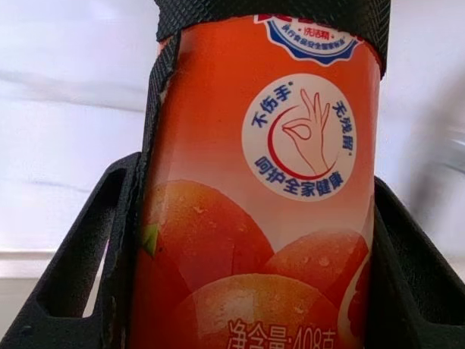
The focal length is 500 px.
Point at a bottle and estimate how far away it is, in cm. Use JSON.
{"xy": [257, 212], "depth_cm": 9.2}
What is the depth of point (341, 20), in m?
0.101
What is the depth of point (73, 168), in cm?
44.3
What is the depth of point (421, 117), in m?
0.372
